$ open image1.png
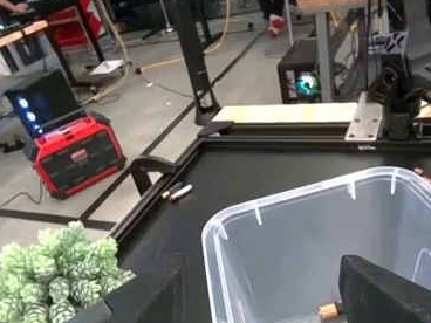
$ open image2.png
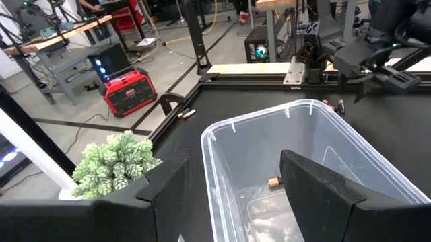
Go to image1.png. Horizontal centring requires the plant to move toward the right.
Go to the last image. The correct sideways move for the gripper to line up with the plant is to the left.
